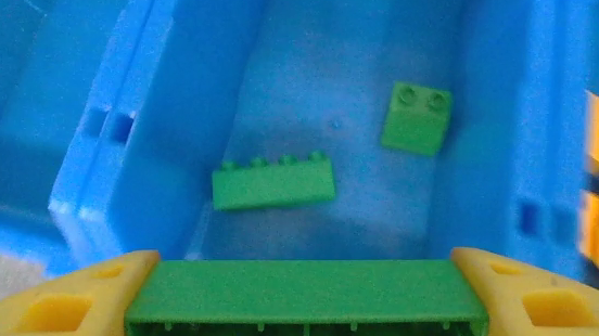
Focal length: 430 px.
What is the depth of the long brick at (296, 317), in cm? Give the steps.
Real span ≈ 6.0 cm
Endpoints: (127, 317), (487, 317)
Span in pixels = 487 − 127 = 360 px
Depth = focal length × real span ÷ span in pixels = 430 × 6.0 ÷ 360 = 7.2 cm
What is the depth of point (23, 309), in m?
0.070
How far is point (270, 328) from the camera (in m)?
0.078
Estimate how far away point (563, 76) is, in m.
0.147
